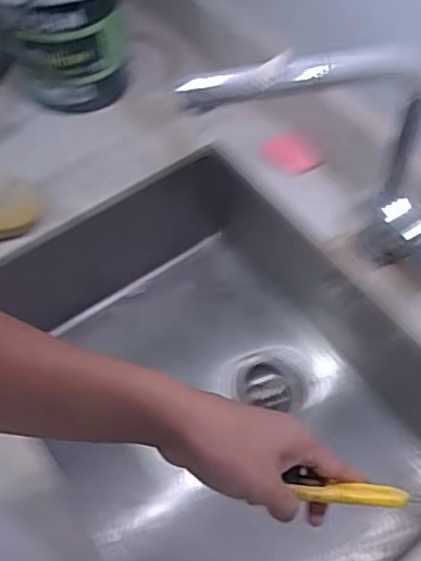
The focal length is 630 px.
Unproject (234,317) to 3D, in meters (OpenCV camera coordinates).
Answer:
(0.038, 0.058, 1.015)

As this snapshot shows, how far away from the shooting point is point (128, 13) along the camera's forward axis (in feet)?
3.414

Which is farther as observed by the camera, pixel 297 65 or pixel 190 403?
pixel 297 65

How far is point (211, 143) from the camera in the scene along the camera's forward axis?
0.897 meters

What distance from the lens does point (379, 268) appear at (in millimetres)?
789

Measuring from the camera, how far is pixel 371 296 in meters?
0.796

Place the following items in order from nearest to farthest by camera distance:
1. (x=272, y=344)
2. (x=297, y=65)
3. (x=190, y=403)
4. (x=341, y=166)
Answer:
(x=190, y=403)
(x=297, y=65)
(x=341, y=166)
(x=272, y=344)

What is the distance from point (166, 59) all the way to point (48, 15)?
0.938 feet

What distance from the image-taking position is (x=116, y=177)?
0.863 m

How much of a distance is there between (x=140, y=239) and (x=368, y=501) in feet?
2.028

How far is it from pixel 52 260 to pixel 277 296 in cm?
35.6

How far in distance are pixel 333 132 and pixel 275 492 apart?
1.867ft

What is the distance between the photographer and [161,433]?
45.3 centimetres

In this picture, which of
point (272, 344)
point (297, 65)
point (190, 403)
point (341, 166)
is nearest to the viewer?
point (190, 403)

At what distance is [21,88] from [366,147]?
1.643 ft

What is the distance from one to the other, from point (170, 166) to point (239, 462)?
53.5 centimetres

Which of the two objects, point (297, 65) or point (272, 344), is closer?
point (297, 65)

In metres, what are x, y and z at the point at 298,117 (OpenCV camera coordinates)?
(0.124, -0.230, 0.881)

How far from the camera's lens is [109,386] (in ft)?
1.474

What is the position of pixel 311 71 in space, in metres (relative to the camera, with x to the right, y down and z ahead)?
(0.089, -0.183, 0.548)

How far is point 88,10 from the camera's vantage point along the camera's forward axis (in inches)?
31.71

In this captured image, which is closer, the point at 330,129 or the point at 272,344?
the point at 330,129

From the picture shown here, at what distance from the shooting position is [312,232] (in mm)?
816
